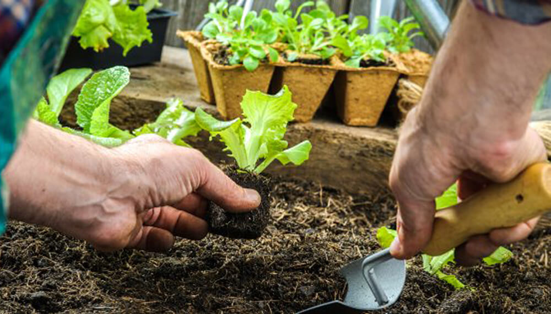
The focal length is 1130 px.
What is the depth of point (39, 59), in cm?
63.3
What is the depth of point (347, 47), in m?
1.181
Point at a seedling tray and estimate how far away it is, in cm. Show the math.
Location: (117, 50)
Edge pixels: (59, 69), (176, 14)
Size in pixels = √((176 - 59)² + (69 - 14)²) = 129 px
Real size ≈ 15.0 cm
Depth = focal length × real size / size in pixels = 1130 × 15.0 / 129 = 131.4 cm
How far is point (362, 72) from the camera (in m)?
1.169
